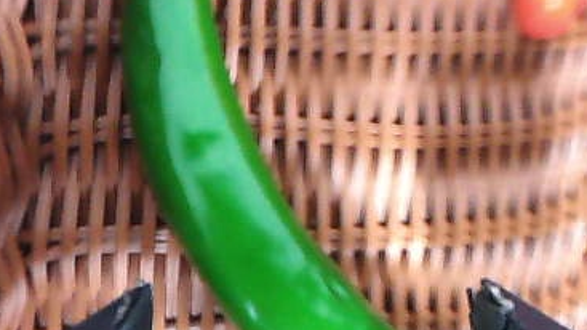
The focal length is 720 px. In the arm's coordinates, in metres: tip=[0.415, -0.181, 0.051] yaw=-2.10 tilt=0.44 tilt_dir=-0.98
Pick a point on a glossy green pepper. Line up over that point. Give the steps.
Glossy green pepper: pixel (272, 273)
Spot straight below the gripper: (313, 306)
Offset right in the picture ≈ -0.007 m
Offset up in the picture ≈ 0.006 m
Picture right, in the arm's axes = (cos(yaw), sin(yaw)) = (cos(-2.10), sin(-2.10)) = (-0.505, -0.863)
Picture up, in the arm's axes = (-sin(yaw), cos(yaw)) = (0.863, -0.505)
Move = offset right × picture right + offset up × picture up = -0.007 × (-0.505, -0.863) + 0.006 × (0.863, -0.505) = (0.009, 0.003) m
Goal = tip + move = (0.415, -0.181) + (0.009, 0.003) = (0.424, -0.178) m
Length of the move = √(0.009² + 0.003²) = 0.009 m
Lined up before moving (within 0.02 m)? 0.009 < 0.02, so yes
